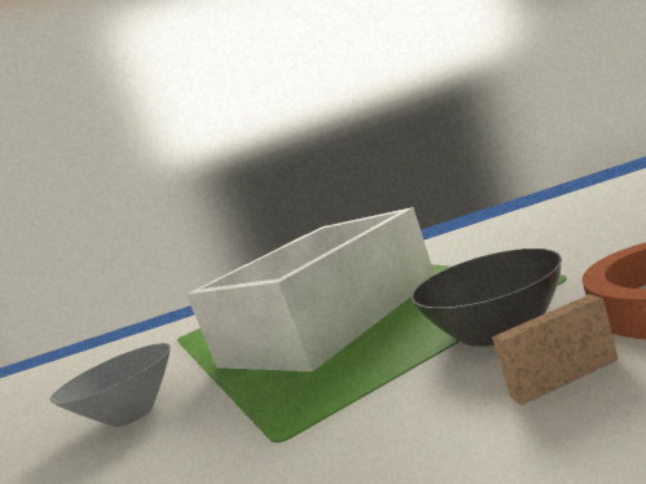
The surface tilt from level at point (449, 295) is 59°.
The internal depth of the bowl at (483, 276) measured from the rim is 0.032 metres.
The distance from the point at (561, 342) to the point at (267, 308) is 0.220 metres.
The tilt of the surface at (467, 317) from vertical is 24°.
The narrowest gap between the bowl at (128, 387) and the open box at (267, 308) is 0.030 metres.
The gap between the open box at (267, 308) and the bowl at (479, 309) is 0.072 metres.
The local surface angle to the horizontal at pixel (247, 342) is 90°.
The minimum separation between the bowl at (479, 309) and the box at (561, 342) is 0.036 metres.
